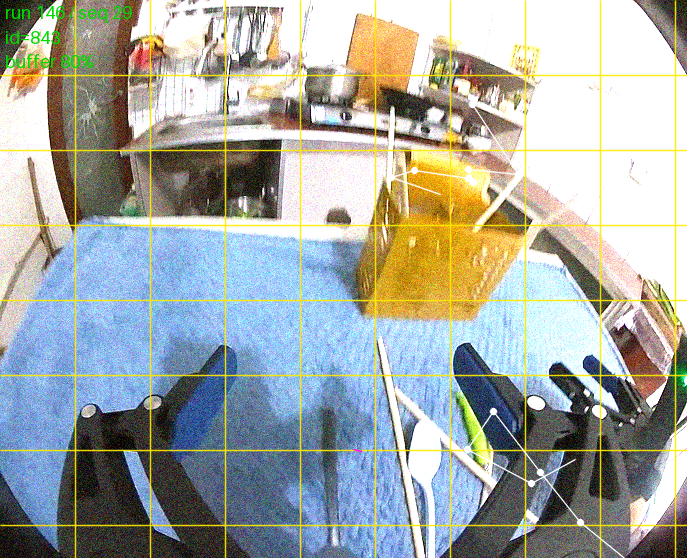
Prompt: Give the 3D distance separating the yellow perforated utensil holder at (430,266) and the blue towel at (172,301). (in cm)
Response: 27.1 centimetres

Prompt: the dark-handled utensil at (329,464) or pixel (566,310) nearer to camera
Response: The dark-handled utensil at (329,464)

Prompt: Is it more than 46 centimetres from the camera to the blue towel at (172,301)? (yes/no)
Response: No

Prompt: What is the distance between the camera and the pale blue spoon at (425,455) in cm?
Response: 17.5 centimetres

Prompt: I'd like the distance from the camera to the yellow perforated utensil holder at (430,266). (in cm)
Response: 24.1 centimetres

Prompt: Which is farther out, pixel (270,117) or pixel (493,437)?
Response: Pixel (270,117)

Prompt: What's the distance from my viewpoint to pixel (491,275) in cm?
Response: 25.6 centimetres

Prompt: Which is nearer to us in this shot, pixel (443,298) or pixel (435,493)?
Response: Pixel (435,493)

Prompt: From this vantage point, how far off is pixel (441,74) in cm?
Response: 127.0 centimetres

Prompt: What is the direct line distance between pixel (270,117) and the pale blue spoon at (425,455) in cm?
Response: 126.3 centimetres

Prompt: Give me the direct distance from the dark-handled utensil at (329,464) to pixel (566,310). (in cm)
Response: 49.1 centimetres

